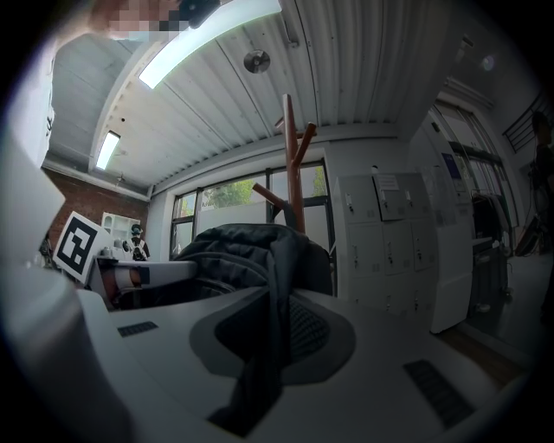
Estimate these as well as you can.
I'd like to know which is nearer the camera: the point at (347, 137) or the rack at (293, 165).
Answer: rack at (293, 165)
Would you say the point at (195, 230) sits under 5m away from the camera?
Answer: yes
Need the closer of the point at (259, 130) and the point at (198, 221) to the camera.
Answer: point at (259, 130)
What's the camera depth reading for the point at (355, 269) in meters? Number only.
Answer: 0.93
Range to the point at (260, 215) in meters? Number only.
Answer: 2.13
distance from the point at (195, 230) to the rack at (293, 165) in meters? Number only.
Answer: 2.87
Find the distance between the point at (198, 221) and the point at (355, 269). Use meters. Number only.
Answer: 2.86
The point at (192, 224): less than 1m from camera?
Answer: no
